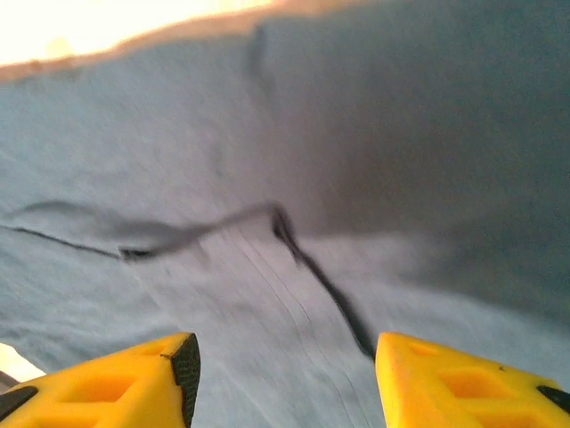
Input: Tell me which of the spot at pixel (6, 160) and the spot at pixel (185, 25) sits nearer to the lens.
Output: the spot at pixel (185, 25)
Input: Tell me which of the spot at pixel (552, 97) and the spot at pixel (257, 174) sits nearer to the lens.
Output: the spot at pixel (552, 97)
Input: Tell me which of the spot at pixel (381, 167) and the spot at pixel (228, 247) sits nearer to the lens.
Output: the spot at pixel (381, 167)
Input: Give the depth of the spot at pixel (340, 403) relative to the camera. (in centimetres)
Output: 15.6 centimeters
